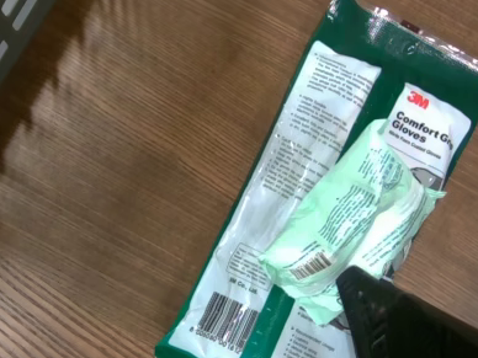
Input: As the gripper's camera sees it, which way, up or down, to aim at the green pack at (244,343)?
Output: Down
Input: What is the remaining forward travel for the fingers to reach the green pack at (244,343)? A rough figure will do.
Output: 123 mm
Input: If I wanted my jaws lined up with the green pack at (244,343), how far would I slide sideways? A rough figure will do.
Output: Right: 45 mm
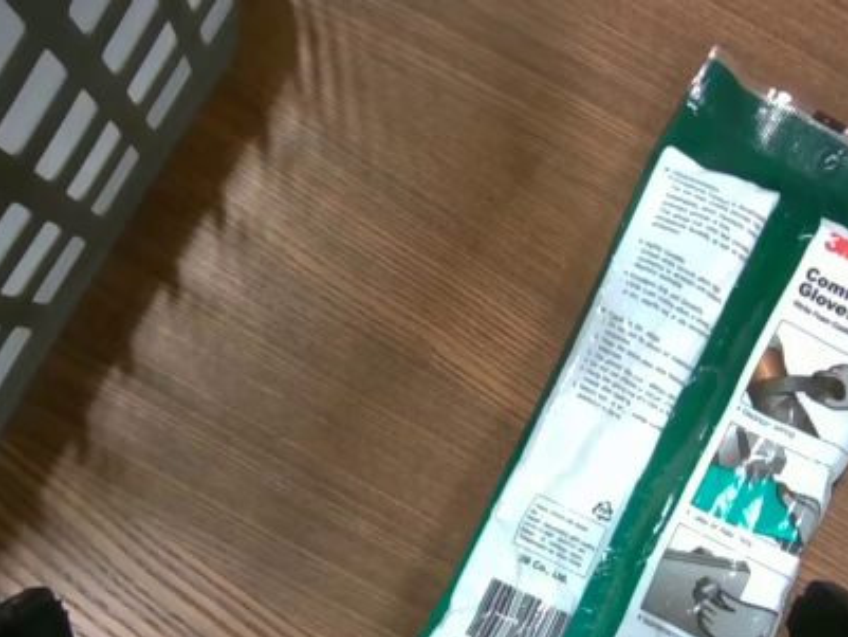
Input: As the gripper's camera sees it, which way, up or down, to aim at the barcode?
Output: Down
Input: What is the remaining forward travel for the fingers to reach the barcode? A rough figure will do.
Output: 128 mm
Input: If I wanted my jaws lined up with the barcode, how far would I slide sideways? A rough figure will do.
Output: Right: 33 mm
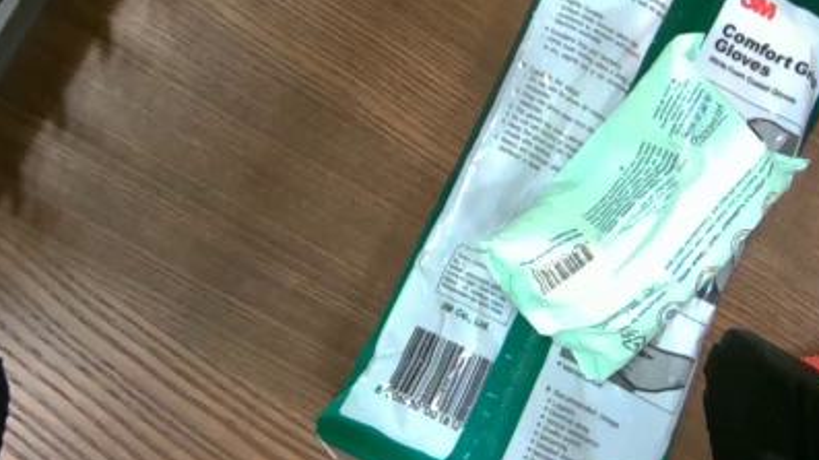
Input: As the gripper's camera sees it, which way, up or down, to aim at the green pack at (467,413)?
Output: Down
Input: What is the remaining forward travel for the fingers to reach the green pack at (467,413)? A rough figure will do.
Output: 122 mm
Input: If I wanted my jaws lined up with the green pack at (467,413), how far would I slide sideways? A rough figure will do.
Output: Right: 45 mm
